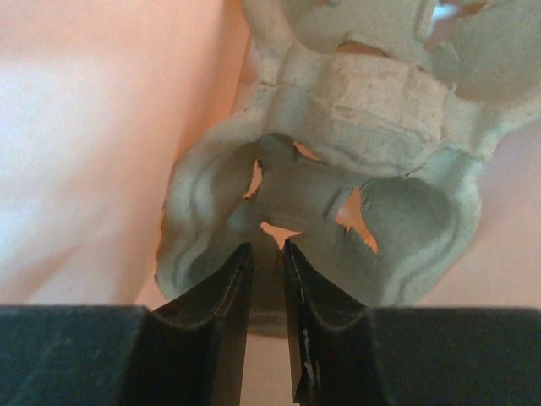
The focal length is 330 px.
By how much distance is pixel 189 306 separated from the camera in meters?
0.077

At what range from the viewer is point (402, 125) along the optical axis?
88 millimetres

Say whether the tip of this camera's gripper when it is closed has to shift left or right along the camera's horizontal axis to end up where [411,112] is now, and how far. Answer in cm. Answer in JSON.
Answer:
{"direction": "right", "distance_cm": 4.0}

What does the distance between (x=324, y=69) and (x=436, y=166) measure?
4.7cm

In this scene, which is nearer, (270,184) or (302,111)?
(302,111)

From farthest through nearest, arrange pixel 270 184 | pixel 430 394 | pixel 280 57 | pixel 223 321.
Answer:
pixel 270 184
pixel 280 57
pixel 223 321
pixel 430 394

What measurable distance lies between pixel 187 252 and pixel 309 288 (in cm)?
5.9

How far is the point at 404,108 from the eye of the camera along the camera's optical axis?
0.089 m

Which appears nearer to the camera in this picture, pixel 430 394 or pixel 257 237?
pixel 430 394

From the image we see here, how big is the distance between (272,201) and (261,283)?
0.036 metres

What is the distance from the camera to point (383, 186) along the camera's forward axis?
0.125 metres

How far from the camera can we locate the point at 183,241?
12.8 cm

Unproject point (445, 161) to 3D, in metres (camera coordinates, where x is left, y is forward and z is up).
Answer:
(-0.054, 0.103, 0.014)

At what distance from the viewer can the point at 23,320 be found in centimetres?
3.3

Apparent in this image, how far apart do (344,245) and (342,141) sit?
6.4 cm

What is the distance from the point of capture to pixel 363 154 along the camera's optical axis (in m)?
0.091

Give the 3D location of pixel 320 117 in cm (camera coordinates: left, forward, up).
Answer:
(-1.4, 9.0, 2.4)

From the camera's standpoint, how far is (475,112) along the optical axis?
0.100 m

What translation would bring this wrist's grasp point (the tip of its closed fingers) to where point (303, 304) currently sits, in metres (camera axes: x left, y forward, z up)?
(-0.010, -0.064, -0.006)

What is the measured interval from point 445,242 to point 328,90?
6.9 centimetres

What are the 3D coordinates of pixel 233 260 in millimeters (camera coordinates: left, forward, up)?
(13, 116, -19)

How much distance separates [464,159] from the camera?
101 millimetres

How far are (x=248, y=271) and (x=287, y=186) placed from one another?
0.122 feet

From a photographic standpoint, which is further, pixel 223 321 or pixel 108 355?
pixel 223 321

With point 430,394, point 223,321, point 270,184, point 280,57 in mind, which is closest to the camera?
point 430,394

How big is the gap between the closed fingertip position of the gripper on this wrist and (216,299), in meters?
0.068
